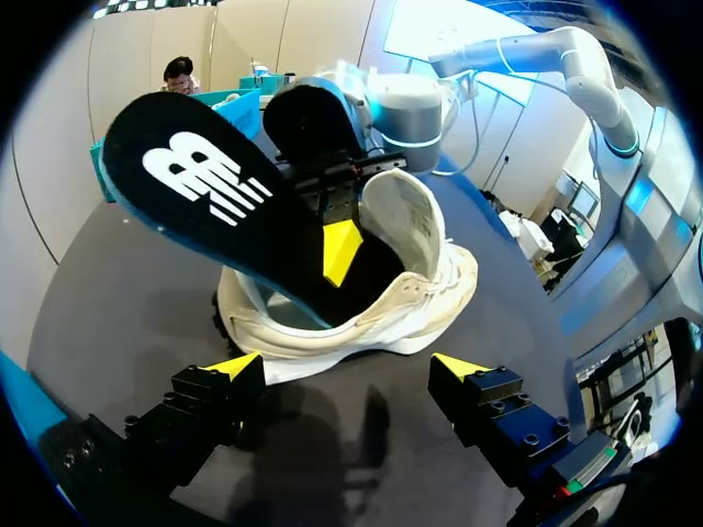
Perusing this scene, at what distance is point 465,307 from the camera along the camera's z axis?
285 mm

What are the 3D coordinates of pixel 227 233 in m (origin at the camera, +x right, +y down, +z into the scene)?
(-0.043, -0.013, 0.074)

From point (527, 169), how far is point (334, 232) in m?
2.83

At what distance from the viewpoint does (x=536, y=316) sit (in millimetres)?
301

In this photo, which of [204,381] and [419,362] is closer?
[204,381]

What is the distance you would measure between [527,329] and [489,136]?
7.454ft

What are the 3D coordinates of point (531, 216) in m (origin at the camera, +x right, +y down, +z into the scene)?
(2.372, -0.681, 2.283)

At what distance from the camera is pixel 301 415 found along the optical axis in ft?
0.56

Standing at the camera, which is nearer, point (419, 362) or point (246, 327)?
point (246, 327)

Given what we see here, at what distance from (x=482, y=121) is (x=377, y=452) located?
246.4 cm

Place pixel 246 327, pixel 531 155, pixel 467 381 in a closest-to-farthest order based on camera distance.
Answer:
pixel 467 381, pixel 246 327, pixel 531 155

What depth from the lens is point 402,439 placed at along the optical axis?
0.17m

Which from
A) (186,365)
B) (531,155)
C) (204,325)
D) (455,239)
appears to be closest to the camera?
(186,365)

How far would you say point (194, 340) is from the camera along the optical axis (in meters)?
0.19

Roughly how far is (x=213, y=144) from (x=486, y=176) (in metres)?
2.65

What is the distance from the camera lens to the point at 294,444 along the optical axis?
0.15 m

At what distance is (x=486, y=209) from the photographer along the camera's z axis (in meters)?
0.50

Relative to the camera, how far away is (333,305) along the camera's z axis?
14.7cm

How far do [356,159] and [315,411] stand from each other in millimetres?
221

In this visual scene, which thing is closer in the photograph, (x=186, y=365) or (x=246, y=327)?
(x=246, y=327)

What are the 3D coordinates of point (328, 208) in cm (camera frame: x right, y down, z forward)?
(-1.4, -4.4, 16.4)

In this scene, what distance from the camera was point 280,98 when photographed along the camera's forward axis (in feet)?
0.43

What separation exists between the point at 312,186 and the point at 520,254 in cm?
46.6
